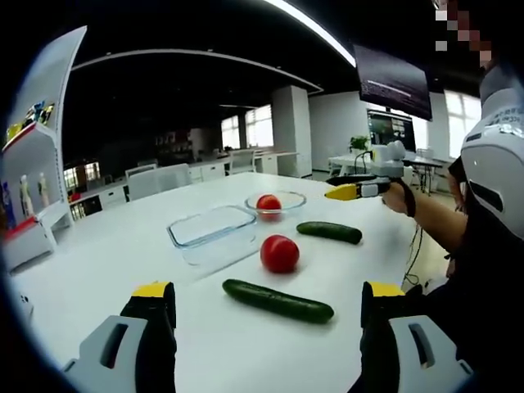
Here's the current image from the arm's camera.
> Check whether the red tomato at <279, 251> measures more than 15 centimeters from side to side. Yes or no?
no
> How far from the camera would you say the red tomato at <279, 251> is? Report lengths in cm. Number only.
27.2
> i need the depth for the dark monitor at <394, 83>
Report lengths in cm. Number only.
56.1
